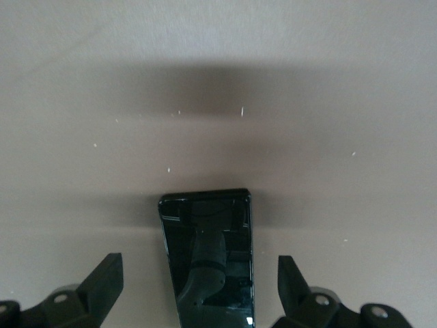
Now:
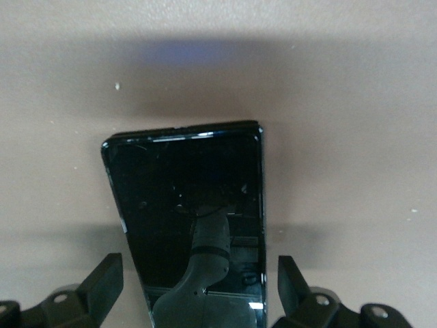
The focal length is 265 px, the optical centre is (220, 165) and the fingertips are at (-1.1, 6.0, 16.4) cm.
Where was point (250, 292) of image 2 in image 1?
[242, 303]
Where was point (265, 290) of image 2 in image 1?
[253, 304]
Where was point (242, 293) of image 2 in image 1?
[235, 305]
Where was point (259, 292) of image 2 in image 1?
[250, 305]
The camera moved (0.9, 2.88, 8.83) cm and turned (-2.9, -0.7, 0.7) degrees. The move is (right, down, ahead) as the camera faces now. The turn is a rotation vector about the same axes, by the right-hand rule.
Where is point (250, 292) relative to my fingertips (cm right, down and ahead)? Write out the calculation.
Match in image 1: (242, 303)
Lens distortion: small
Corrected for the turn = (242, 303) rotated by (2.9, 0.7, -0.7) degrees = (246, 286)
Parallax in y = 286 − 292 = -6 px, too small to triangulate
Depth ≈ 14.5 cm
Right of the camera = (x − centre x) × depth / focal length = (250 − 220) × 14.5 / 265 = 1.6 cm
Down from the camera = (y − centre y) × depth / focal length = (292 − 165) × 14.5 / 265 = 6.9 cm
Offset = (right, down, depth) − fingertips = (1.6, 6.9, 14.5) − (-1.1, 6.0, 16.4) = (2.7, 0.9, -1.9) cm
Is that point where the fingertips would close? maybe
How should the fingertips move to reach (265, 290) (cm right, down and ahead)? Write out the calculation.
Match in image 1: (253, 304)
Lens distortion: small
Corrected for the turn = (253, 304) rotated by (2.9, 0.7, -0.7) degrees = (257, 287)
Parallax in x = 257 − 265 = -8 px, too small to triangulate
Depth ≈ 14.6 cm
Right of the camera = (x − centre x) × depth / focal length = (265 − 220) × 14.6 / 265 = 2.5 cm
Down from the camera = (y − centre y) × depth / focal length = (290 − 165) × 14.6 / 265 = 6.9 cm
Offset = (right, down, depth) − fingertips = (2.5, 6.9, 14.6) − (-1.1, 6.0, 16.4) = (3.6, 0.9, -1.8) cm
Is that point where the fingertips would close? maybe
